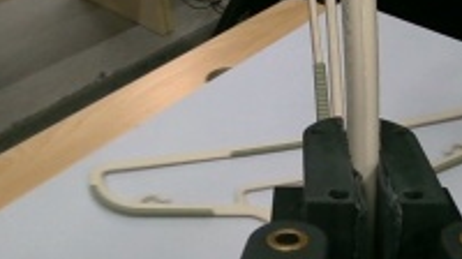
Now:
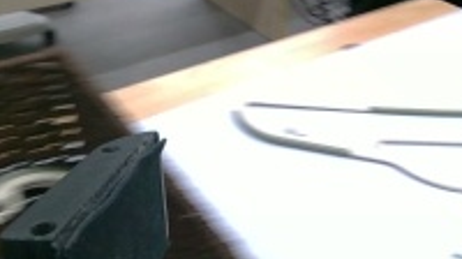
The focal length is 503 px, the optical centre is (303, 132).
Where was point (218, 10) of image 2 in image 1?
[96, 7]
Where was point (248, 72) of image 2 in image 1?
[107, 126]
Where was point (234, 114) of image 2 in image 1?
[91, 189]
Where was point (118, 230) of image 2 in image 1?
on the gripper
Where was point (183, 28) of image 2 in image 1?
[62, 34]
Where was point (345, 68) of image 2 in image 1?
[207, 106]
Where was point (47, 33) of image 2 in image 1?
out of view
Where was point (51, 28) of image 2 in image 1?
out of view
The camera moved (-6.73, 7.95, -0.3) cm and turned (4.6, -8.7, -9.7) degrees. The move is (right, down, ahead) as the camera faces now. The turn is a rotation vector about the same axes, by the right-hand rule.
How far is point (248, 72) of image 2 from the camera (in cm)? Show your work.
In image 1: (107, 126)
Lens distortion: small
Corrected for the turn = (107, 126) rotated by (-4.6, 8.7, 9.7) degrees = (191, 140)
Parallax in y = 140 - 72 = 68 px
Pixels from centre = 140 - 132 = 8 px
Depth = (focal length · move down - pixels from centre · move ahead) / parallax = (503 · 7.95 - 8 · (-0.3)) / 68 = (3998.85 - (-2.4)) / 68 = 4001.25 / 68 = 58.8 cm
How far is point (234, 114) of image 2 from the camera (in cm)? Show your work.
In image 1: (91, 189)
Lens distortion: small
Corrected for the turn = (91, 189) rotated by (-4.6, 8.7, 9.7) degrees = (165, 197)
Parallax in y = 197 - 114 = 83 px
Pixels from centre = 197 - 132 = 65 px
Depth = (focal length · move down - pixels from centre · move ahead) / parallax = (503 · 7.95 - 65 · (-0.3)) / 83 = (3998.85 - (-19.5)) / 83 = 4018.35 / 83 = 48.4 cm
